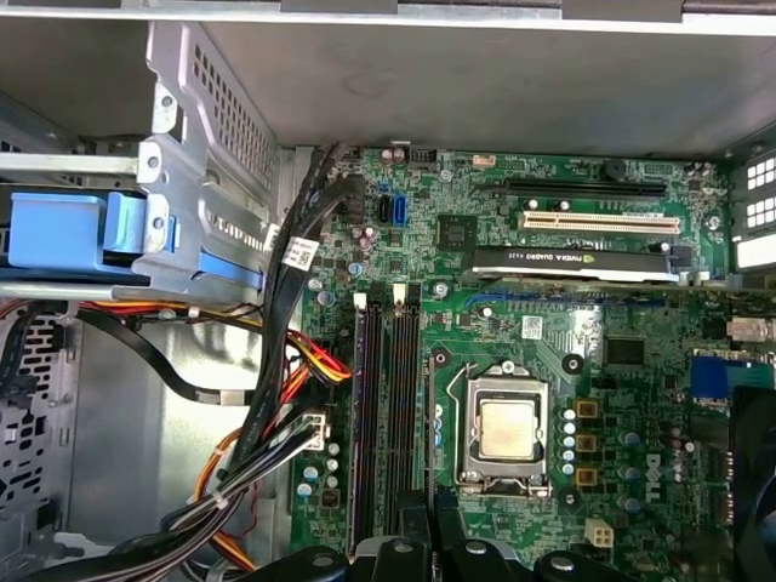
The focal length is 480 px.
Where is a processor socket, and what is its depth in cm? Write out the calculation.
Location: (507, 405)
Edges: (503, 374), (503, 494)
Apparent size = 494 − 374 = 120 px
Real size ≈ 6.6 cm
Depth = focal length × real size / apparent size = 480 × 6.6 / 120 = 26.4 cm
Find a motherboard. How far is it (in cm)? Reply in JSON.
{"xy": [529, 312], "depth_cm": 27.2}
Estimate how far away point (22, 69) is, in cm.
20.5
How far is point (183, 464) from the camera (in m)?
0.290
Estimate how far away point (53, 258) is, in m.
0.137
